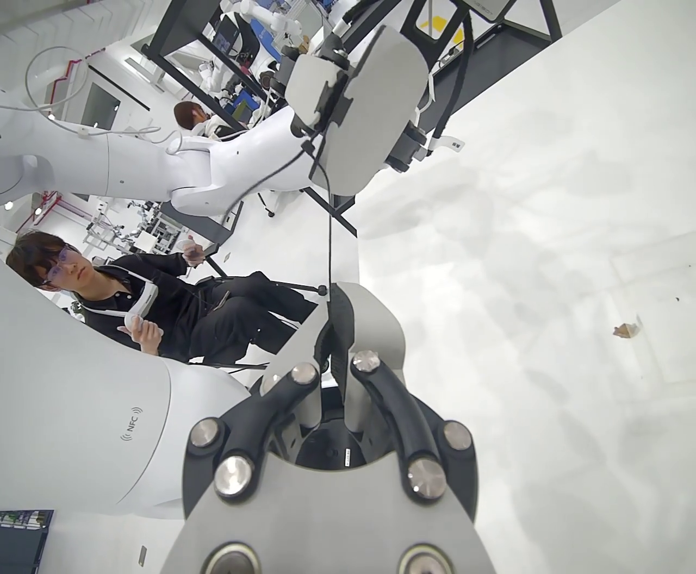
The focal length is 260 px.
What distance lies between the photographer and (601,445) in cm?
16.3

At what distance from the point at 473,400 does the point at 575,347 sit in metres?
0.09

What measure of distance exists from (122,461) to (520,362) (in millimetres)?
431

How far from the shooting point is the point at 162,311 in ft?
3.39

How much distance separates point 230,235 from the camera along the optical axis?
123.34 inches

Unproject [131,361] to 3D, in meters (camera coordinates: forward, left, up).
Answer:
(0.341, 0.273, -0.095)

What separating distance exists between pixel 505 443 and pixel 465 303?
5.10 inches

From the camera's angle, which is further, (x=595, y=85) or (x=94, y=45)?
(x=94, y=45)

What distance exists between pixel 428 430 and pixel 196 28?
1081 millimetres

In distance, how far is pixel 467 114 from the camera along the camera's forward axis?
0.39 meters

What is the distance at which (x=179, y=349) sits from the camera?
1.02 m

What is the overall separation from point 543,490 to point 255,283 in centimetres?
99.0

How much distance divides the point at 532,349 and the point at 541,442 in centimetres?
7.0

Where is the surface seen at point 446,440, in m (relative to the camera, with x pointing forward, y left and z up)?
(0.065, -0.027, -0.038)

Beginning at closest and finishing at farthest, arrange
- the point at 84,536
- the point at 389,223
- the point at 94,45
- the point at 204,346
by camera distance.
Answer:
1. the point at 389,223
2. the point at 204,346
3. the point at 84,536
4. the point at 94,45

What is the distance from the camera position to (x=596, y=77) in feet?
0.87

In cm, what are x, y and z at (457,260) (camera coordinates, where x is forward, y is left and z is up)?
(30.3, -13.8, 3.1)

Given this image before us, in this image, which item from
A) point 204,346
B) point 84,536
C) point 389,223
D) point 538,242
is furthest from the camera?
point 84,536

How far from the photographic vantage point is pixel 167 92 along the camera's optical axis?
12.579 feet

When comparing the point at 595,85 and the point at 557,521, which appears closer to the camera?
the point at 557,521

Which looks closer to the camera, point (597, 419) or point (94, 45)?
point (597, 419)

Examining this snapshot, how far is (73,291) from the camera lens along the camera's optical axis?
0.86 m

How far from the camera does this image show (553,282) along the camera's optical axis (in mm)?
225
